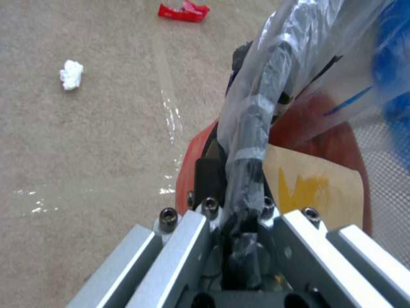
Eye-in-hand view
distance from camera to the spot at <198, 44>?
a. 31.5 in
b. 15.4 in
a
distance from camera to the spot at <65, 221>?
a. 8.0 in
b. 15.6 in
b
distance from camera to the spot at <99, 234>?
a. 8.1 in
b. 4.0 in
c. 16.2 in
c
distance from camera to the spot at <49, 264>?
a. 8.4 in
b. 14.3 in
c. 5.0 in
b
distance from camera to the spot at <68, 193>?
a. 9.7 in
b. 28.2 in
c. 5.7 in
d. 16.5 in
d
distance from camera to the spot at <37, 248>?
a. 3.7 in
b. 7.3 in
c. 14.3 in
c
